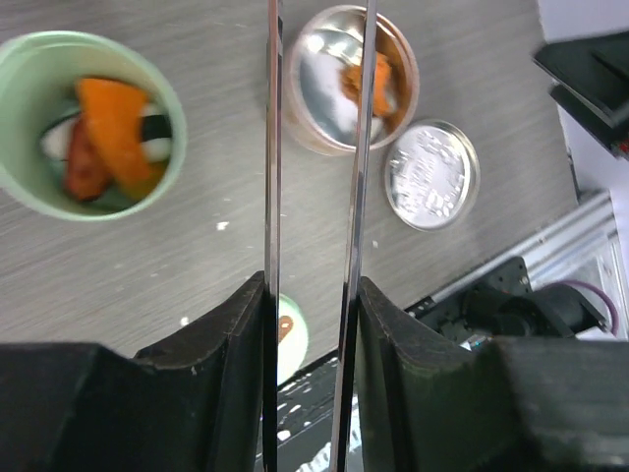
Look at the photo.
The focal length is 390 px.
Q1. Which way should the camera turn, right or left, for the orange chunk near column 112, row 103 to still be visible after whatever is at the centre of the current view has left the frame?
(A) left
(B) right
A1. A

Q2. Once the photo is flipped top to bottom, which side of the frame holds the orange chunk, left or right?
(A) right
(B) left
A2. B

